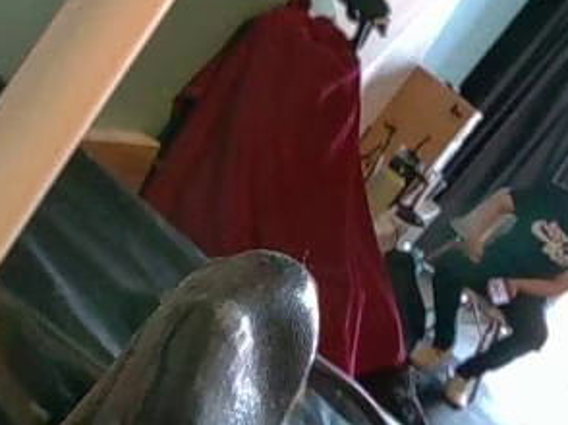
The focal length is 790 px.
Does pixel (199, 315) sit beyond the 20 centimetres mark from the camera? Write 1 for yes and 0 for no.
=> 0
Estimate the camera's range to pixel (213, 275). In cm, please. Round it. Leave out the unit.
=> 9
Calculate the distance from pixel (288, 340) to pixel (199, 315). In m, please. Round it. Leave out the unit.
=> 0.02
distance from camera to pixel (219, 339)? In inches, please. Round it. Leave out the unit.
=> 3
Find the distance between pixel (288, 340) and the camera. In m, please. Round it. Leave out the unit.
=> 0.09
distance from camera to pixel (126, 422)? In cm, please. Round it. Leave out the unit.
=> 7
